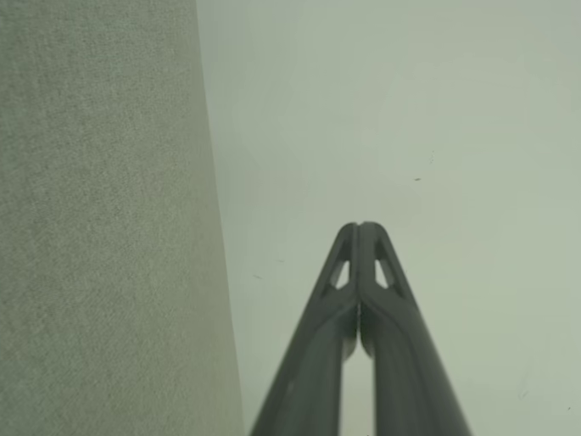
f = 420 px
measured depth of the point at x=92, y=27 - 17cm
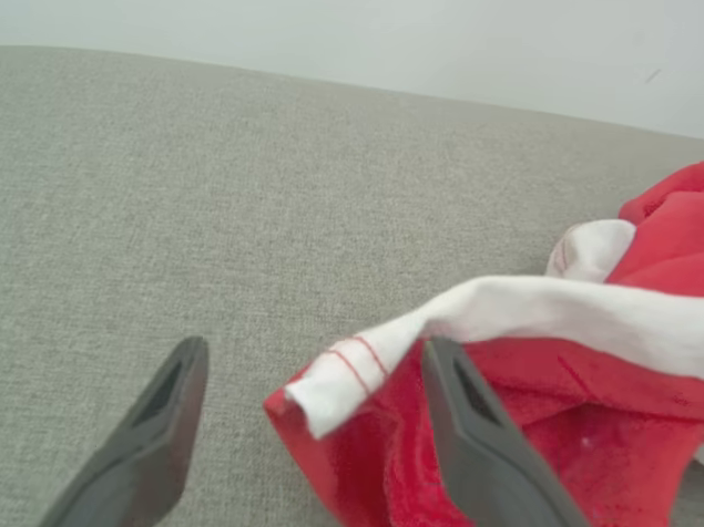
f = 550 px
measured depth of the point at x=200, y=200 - 22cm
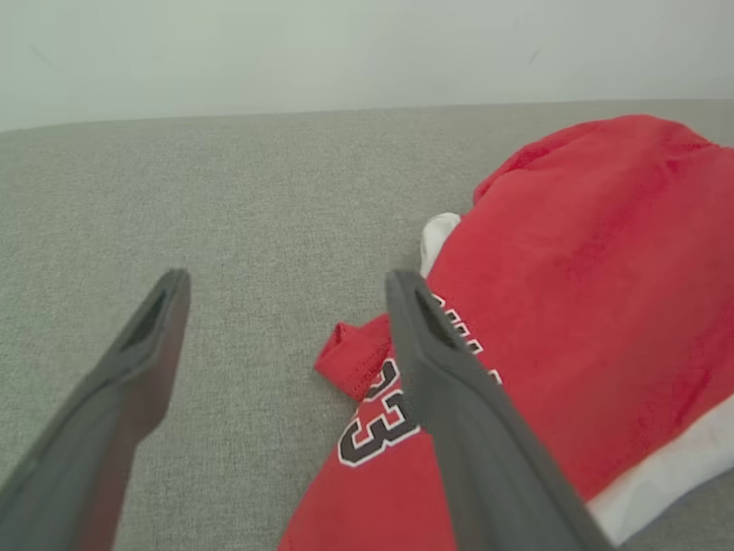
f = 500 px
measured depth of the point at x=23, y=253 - 25cm
